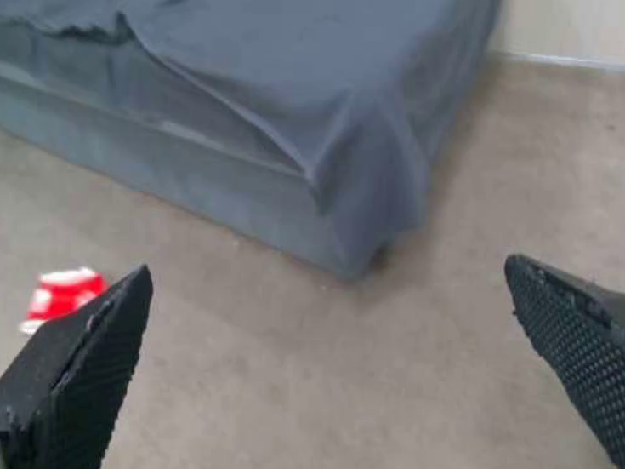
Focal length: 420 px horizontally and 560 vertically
How far is the spot at (491, 141) from where the picture was taken in centimetres? Roughly is fine. Number only.
=> 94
distance from camera to the spot at (400, 127) in centimetres? Roughly is fine. Number only.
=> 54
Estimate depth: the spot at (440, 105). Use centimetres. Roughly is fine. Number only.
=> 70
What's the depth of the spot at (241, 397) in this frame in centimetres? Roughly is fine. Number only.
=> 60
